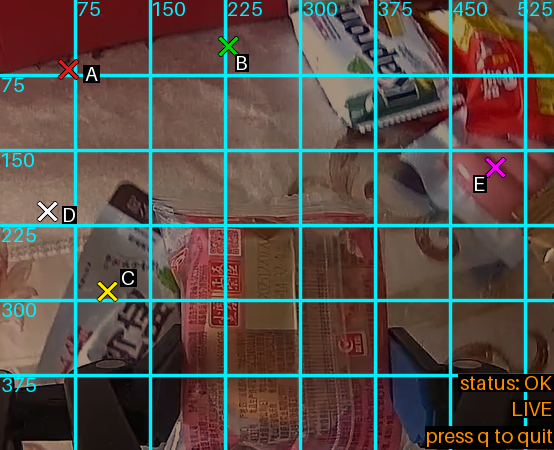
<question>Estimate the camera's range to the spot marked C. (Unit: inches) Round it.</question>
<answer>7 inches</answer>
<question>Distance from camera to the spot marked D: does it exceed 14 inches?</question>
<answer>nope</answer>
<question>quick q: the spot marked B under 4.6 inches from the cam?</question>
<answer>nope</answer>
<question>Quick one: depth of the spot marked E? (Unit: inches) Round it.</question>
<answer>9 inches</answer>
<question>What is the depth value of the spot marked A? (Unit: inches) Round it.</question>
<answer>10 inches</answer>
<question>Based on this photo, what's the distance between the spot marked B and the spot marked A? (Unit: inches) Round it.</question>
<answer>3 inches</answer>
